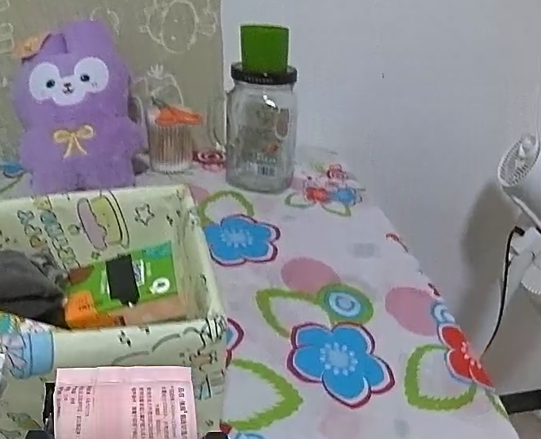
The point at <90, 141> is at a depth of five hundred one millimetres.
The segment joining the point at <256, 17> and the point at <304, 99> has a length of one hundred thirty-one millimetres.
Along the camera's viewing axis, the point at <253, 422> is two hundred eighty-eight millimetres out.
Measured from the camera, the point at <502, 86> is seven hundred twenty-one millimetres away.
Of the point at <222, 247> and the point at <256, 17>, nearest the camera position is the point at <222, 247>.
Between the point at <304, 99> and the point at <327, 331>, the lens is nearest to the point at <327, 331>.
